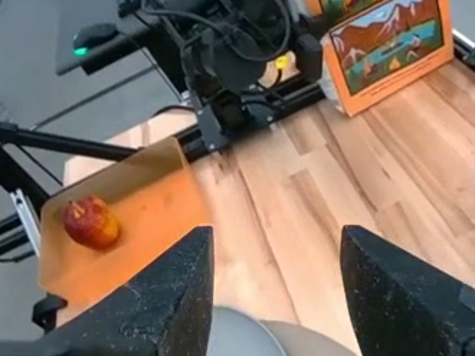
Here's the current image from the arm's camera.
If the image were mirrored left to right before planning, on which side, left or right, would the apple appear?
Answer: right
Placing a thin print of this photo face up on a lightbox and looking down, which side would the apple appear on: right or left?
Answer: left
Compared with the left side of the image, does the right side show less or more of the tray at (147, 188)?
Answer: less
